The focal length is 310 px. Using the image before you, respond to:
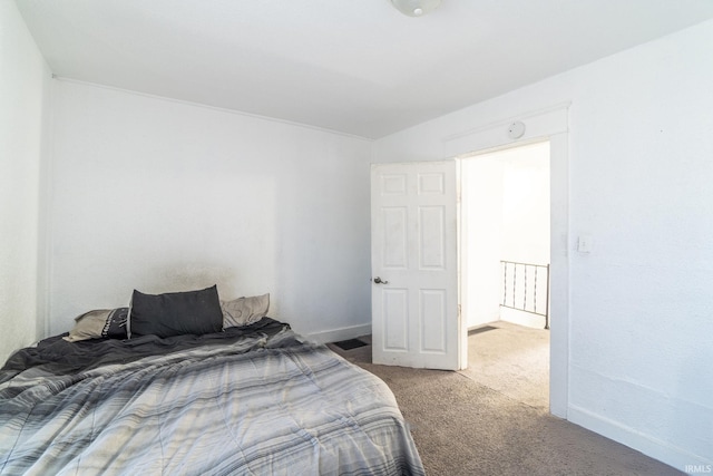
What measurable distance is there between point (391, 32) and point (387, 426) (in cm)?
204

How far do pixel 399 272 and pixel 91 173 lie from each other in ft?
9.20

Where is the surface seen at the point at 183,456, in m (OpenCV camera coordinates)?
(-0.57, 0.71, 1.03)

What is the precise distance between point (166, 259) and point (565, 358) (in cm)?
333

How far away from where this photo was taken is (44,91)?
222 cm

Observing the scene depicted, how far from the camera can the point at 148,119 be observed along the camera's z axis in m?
2.75

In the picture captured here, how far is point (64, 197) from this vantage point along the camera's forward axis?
2453 mm

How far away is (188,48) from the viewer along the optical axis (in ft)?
6.59

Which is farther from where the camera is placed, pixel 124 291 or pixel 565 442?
pixel 124 291

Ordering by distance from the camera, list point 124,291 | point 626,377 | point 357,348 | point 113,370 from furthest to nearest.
point 357,348 → point 124,291 → point 626,377 → point 113,370

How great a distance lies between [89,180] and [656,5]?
3.85 metres

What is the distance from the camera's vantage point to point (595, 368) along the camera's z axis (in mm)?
2131

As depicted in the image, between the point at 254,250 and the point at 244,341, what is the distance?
1.33 meters

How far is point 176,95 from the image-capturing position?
274cm

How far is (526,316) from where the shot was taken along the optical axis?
455cm

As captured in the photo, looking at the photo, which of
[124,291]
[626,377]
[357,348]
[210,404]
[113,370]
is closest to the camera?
[210,404]

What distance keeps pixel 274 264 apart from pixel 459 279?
1.92 metres

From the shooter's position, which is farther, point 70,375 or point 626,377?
point 626,377

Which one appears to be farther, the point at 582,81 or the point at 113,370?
the point at 582,81

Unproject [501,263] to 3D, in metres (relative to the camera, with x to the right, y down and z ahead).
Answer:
(2.30, 0.40, 4.97)

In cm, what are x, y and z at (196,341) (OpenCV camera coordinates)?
(-106, 69, 210)

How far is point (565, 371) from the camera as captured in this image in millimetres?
2273

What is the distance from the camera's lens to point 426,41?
191 cm
